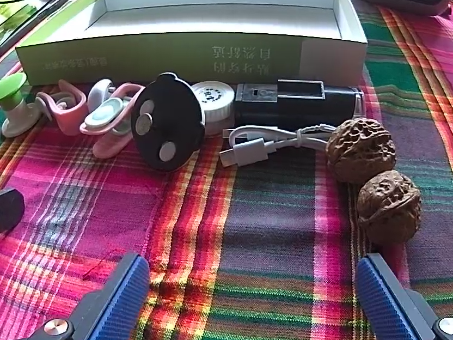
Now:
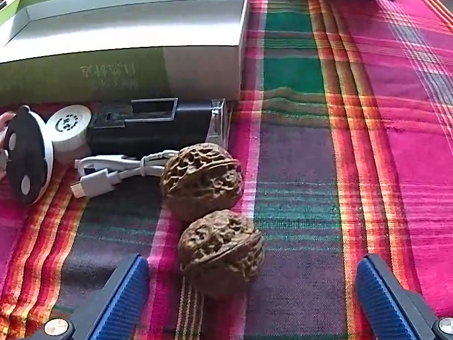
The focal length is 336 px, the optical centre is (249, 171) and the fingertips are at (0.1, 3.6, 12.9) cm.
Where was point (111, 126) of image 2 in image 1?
[262, 100]
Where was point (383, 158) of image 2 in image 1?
out of view
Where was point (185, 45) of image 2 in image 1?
[319, 37]
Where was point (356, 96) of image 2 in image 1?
[445, 96]
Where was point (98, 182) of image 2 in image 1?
[253, 150]
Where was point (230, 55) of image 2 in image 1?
[359, 51]
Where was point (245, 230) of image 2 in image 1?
[413, 186]
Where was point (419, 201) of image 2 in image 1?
out of view
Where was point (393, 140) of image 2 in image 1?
out of view
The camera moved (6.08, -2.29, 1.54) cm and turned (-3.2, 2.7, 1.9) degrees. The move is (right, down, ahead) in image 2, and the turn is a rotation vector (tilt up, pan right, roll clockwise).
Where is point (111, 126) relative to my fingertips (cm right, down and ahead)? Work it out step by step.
Match in image 1: (262, 100)
Lens distortion: large, but it mostly cancels out here
Without the rotation = (262, 100) rotated by (3.2, -2.7, -1.9) degrees = (244, 80)
Parallax in x = 244 − 111 = 133 px
Pixels from centre = 244 − 249 = -5 px
Depth = (focal length × move right − pixels from centre × move ahead) ÷ parallax = (336 × 6.08 − (-5) × 1.54) ÷ 133 = (2042.88 − (-7.7)) ÷ 133 = 2050.58 ÷ 133 = 15.4 cm
Right of the camera ≈ -6.8 cm
Down from the camera ≈ -2.2 cm
Offset = (right, down, depth) − fingertips = (-6.8, -2.2, 15.4) − (0.1, 3.6, 12.9) = (-6.9, -5.8, 2.5) cm
If I closed now, would that point be between the fingertips? no
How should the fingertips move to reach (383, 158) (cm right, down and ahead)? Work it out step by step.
Match in image 1: out of view, so can't triangulate
Depth by eye ≈ 15.6 cm
Right of the camera ≈ 6.5 cm
Down from the camera ≈ -0.6 cm
Offset = (right, down, depth) − fingertips = (6.5, -0.6, 15.6) − (0.1, 3.6, 12.9) = (6.4, -4.2, 2.7) cm
If I closed now, would that point be between the fingertips? no
